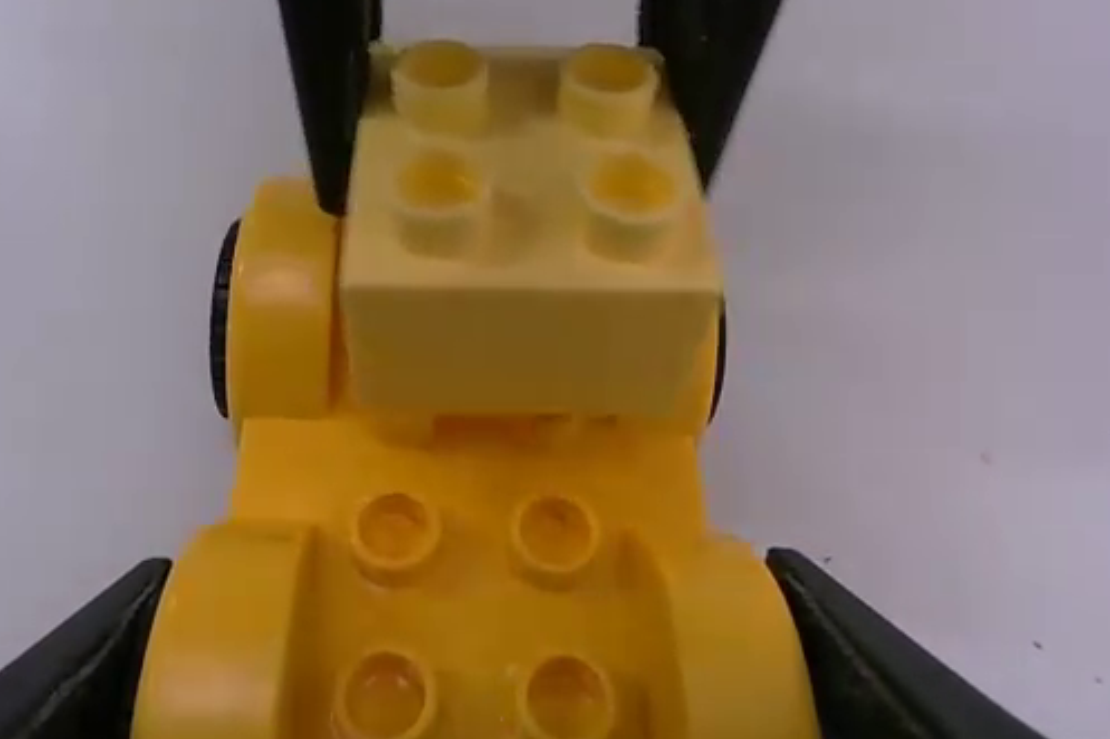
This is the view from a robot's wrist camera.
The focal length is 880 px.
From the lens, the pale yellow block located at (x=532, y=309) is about 7.6 centimeters away.
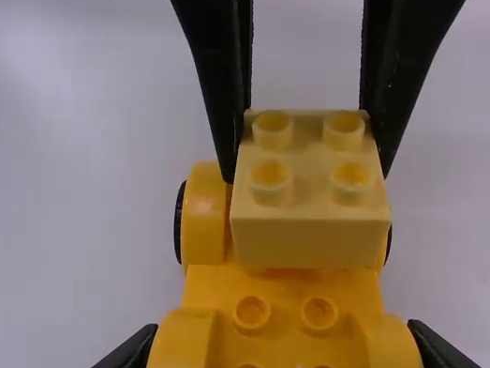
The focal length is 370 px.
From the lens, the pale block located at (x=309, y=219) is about 7.6 centimeters away.
